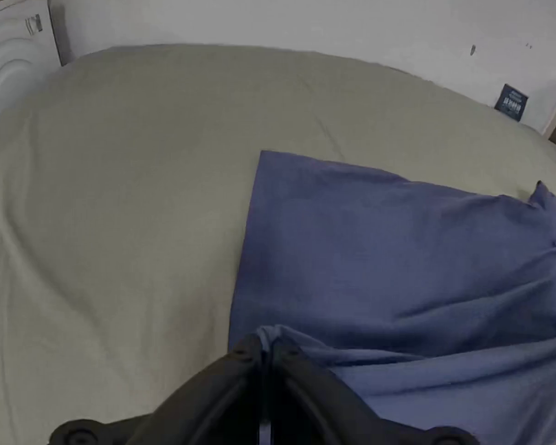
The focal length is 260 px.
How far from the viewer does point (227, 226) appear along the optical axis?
0.750 ft

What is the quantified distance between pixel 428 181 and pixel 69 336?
42.1 centimetres

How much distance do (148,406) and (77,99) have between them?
57.2 cm

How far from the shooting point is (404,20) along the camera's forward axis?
64.6 cm

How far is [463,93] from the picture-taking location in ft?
2.597

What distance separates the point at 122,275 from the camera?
18.7 cm

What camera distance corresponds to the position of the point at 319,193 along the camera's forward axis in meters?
0.260

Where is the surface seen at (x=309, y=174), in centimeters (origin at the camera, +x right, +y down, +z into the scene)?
(3.3, -5.1, 27.4)

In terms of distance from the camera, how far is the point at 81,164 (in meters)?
0.267

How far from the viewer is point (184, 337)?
0.165 meters

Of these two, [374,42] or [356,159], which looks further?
[374,42]

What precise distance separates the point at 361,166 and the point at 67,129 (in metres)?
0.457

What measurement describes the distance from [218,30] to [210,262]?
89.0 centimetres

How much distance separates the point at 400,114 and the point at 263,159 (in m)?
0.332

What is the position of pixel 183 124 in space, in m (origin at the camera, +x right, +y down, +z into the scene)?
(-0.131, -0.139, 0.333)

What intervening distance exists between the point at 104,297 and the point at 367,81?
67.2cm

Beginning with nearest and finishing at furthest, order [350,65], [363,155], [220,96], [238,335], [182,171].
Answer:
[238,335] < [182,171] < [363,155] < [220,96] < [350,65]

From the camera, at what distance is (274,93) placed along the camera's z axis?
427mm

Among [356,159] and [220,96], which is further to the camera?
[220,96]

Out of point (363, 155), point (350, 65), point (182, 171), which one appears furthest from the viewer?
point (350, 65)

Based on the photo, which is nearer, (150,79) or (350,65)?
(150,79)

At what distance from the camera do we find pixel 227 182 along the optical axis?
10.37 inches

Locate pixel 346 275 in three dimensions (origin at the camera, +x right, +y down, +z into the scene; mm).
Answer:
(56, 43, 206)
